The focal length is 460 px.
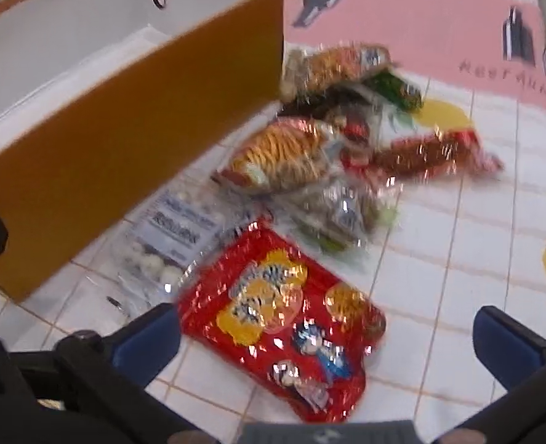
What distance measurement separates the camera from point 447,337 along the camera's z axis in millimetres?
284

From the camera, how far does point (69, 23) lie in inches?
17.05

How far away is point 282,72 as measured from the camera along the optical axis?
17.49 inches

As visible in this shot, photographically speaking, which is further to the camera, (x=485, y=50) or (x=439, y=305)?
(x=485, y=50)

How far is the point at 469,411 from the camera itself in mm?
253

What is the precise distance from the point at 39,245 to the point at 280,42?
25.9 centimetres

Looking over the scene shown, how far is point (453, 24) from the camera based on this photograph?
517 mm

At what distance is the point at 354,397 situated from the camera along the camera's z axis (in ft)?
0.834

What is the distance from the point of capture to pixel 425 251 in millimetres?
324

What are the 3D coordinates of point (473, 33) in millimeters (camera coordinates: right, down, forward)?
(244, -234, 504)

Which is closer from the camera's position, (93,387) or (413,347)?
(93,387)

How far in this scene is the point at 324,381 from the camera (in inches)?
9.85

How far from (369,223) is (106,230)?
0.200 m

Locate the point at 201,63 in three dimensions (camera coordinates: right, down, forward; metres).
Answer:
(-0.056, -0.119, 0.336)

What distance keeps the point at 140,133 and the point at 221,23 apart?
10.2cm

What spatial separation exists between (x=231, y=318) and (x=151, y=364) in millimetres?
160

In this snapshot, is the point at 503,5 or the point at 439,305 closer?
the point at 439,305
